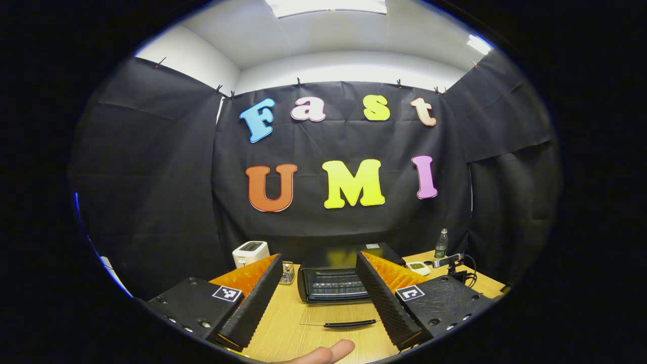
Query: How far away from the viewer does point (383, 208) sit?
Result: Roughly 807 mm.
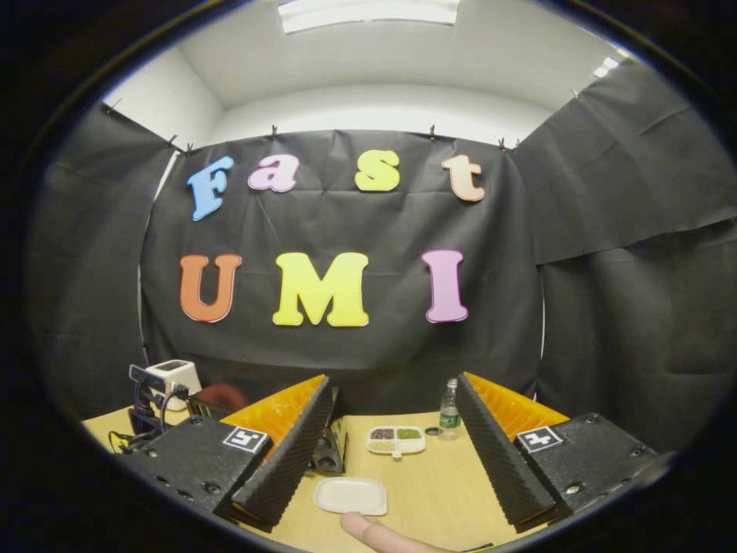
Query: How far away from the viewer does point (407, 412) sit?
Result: Roughly 787 mm.
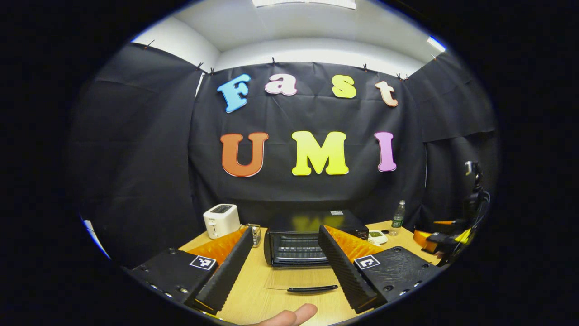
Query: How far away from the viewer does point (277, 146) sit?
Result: Roughly 824 mm.
